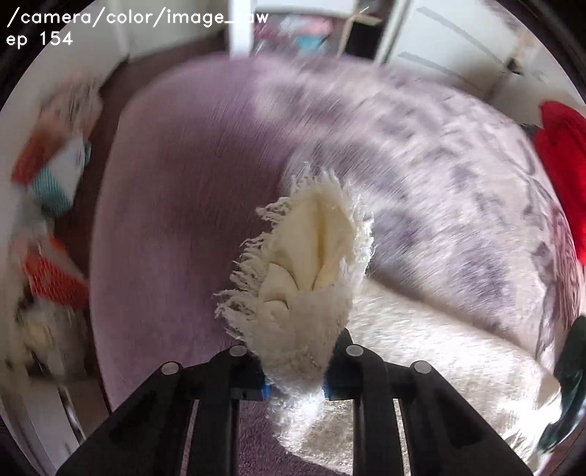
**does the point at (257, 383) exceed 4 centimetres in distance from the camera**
yep

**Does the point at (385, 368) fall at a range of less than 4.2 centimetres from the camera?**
nope

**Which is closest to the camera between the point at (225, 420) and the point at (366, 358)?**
the point at (225, 420)

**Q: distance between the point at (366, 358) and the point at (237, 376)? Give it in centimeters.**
4.6 centimetres

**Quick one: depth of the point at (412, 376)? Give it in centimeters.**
6.2 centimetres

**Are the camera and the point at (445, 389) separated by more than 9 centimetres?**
nope

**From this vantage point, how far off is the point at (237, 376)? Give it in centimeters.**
6.8 centimetres

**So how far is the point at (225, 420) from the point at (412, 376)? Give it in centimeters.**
6.2 centimetres

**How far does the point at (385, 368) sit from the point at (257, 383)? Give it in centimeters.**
4.4 centimetres

